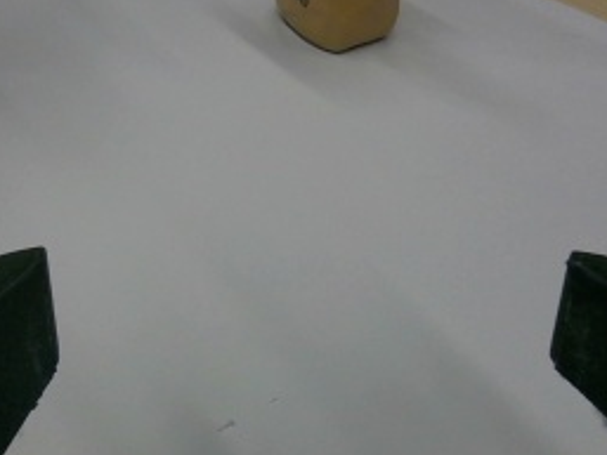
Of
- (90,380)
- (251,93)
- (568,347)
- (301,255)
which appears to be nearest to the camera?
(568,347)

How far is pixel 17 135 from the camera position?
258mm

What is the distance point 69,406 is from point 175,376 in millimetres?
38

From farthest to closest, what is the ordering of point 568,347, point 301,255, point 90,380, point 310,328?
point 301,255 → point 310,328 → point 90,380 → point 568,347

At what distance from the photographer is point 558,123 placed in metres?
0.300

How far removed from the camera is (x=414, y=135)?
0.930ft

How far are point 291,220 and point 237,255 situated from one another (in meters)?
0.032

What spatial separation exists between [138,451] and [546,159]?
0.790 feet

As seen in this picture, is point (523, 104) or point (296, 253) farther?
point (523, 104)

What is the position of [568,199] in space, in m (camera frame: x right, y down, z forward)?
(0.128, -0.014, 0.261)

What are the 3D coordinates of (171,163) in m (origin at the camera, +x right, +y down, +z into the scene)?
(-0.067, -0.032, 0.254)

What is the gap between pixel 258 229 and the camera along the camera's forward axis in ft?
0.758

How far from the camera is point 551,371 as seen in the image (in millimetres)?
200

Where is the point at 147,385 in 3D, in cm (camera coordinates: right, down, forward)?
(-5.6, 5.7, 18.0)

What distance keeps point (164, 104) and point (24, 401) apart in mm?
232

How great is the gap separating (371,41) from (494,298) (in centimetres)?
19.7

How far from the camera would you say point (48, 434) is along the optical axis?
0.540ft

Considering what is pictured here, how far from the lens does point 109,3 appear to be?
35.2cm

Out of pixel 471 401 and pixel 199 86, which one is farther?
pixel 199 86

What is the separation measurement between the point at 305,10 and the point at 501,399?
24.5cm

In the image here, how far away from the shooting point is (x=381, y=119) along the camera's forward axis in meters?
0.290

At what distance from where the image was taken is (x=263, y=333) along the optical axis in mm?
198

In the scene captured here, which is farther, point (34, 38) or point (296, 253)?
point (34, 38)
